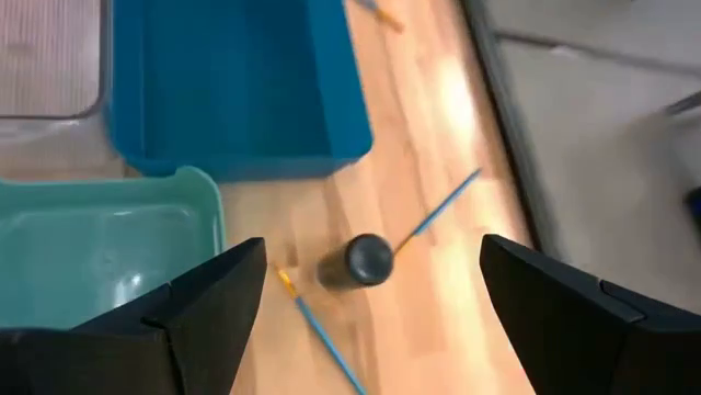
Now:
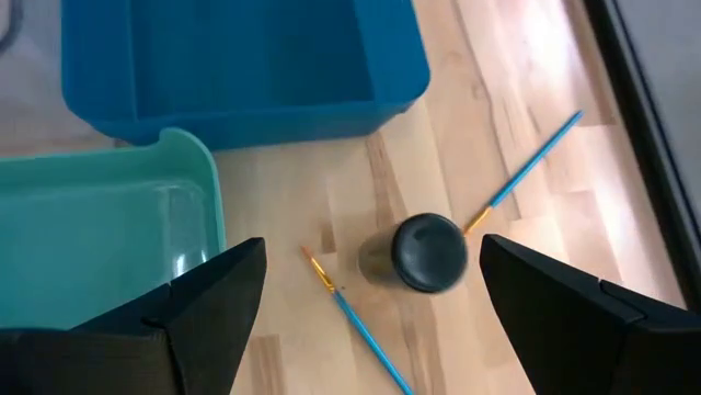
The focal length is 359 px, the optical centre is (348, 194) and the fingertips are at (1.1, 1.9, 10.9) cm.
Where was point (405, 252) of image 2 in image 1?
[355, 259]
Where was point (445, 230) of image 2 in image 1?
[383, 246]
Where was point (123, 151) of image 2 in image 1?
[143, 181]
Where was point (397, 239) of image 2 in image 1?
[348, 250]
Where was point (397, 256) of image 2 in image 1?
[349, 261]
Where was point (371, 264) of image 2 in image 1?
[326, 274]
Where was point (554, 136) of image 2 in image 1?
[461, 186]
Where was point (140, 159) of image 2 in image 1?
[156, 188]
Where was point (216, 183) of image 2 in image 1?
[220, 209]
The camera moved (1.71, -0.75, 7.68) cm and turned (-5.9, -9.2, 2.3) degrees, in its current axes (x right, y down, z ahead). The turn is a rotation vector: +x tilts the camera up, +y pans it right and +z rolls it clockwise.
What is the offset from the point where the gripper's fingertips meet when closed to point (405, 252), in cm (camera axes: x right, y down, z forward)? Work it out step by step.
Same point in image 1: (355, 259)
Lens distortion: small
Without the rotation = (355, 259) rotated by (5.9, 9.2, -2.3) degrees = (415, 221)
Parallax in y = 221 - 252 = -31 px
Pixels from centre = 221 - 194 = 27 px
Depth = (focal length * move down - pixels from centre * move ahead) / parallax = (359 * (-0.75) - 27 * 7.68) / (-31) = (-269.25 - 207.36) / (-31) = -476.61 / (-31) = 15.4 cm
Right of the camera = (x - centre x) * depth / focal length = (405 - 348) * 15.4 / 359 = 2.4 cm
Down from the camera = (y - centre y) * depth / focal length = (252 - 194) * 15.4 / 359 = 2.5 cm
From the fingertips = (right, down, depth) - fingertips = (2.4, 2.5, 15.4) - (1.1, 1.9, 10.9) = (1.3, 0.6, 4.5) cm
Between the fingers? no
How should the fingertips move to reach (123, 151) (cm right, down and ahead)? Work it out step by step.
Same point in image 1: (143, 181)
Lens distortion: small
Without the rotation = (143, 181) rotated by (5.9, 9.2, -2.3) degrees = (211, 153)
Parallax in x = 211 - 123 = 88 px
Pixels from centre = 211 - 348 = -137 px
Depth = (focal length * move right - pixels from centre * move ahead) / parallax = (359 * 1.71 - (-137) * 7.68) / 88 = (613.89 - (-1052.16)) / 88 = 1666.05 / 88 = 18.9 cm
Right of the camera: about -12.0 cm
Down from the camera: about -2.3 cm
From the fingertips = (right, down, depth) - fingertips = (-12.0, -2.3, 18.9) - (1.1, 1.9, 10.9) = (-13.1, -4.2, 8.0) cm
Between the fingers? no
